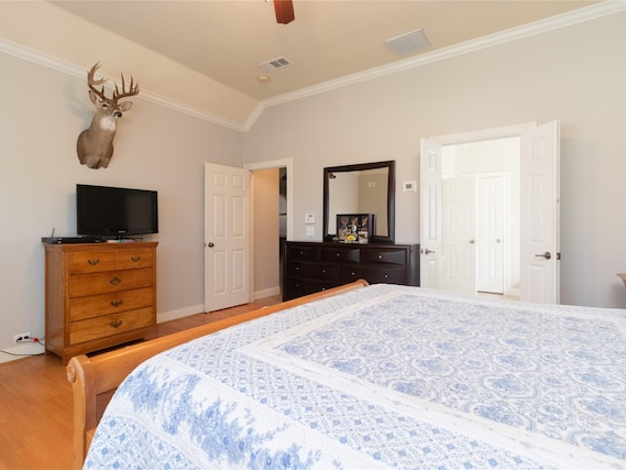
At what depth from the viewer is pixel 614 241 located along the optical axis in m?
2.63

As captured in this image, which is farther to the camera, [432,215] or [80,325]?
[432,215]

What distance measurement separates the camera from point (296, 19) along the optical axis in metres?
2.85

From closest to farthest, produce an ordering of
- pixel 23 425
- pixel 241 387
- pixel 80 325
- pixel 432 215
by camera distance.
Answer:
1. pixel 241 387
2. pixel 23 425
3. pixel 80 325
4. pixel 432 215

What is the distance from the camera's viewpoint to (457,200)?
5301 millimetres

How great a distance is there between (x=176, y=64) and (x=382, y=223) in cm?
299

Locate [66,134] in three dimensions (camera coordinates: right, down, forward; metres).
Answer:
(-2.42, -0.99, 3.23)

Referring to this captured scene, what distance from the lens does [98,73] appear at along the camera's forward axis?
3.41 m

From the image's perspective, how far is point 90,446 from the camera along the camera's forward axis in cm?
88

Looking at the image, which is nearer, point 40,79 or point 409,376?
point 409,376

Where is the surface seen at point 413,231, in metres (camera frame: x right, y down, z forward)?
(1.13, -0.04, 3.59)

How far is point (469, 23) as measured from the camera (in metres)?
2.92

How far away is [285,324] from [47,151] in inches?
128

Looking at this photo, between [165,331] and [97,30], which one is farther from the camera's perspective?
[165,331]

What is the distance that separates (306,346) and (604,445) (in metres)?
0.72

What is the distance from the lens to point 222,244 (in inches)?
183

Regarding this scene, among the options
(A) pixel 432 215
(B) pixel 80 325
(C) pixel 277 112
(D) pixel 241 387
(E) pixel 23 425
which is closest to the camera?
(D) pixel 241 387

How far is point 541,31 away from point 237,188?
3.95 metres

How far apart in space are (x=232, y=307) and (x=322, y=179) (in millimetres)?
2296

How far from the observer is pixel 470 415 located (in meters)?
0.65

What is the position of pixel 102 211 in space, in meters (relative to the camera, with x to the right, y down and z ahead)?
(-2.13, -0.23, 3.32)

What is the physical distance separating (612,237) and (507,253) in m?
2.80

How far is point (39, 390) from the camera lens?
93.8 inches
